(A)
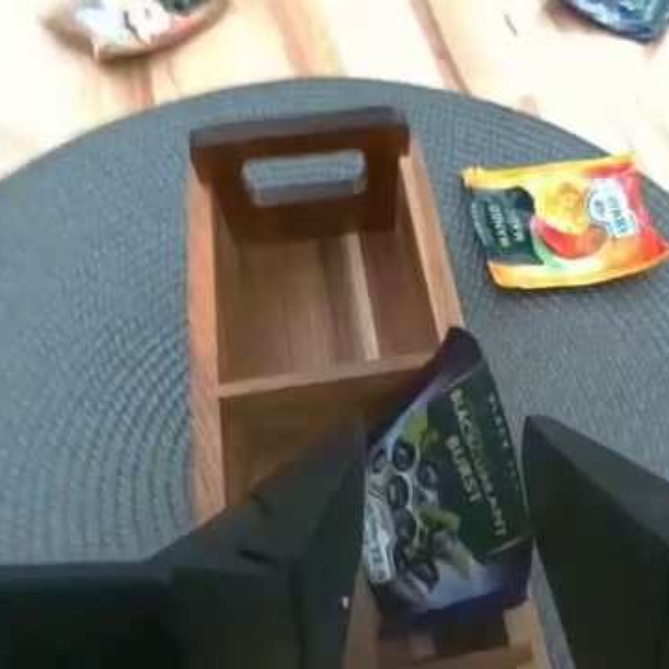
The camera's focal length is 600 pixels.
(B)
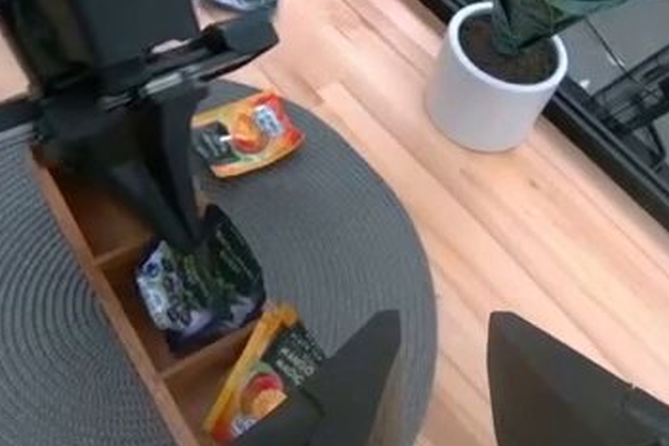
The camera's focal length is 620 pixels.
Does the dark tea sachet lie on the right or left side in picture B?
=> left
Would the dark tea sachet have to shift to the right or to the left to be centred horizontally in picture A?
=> left
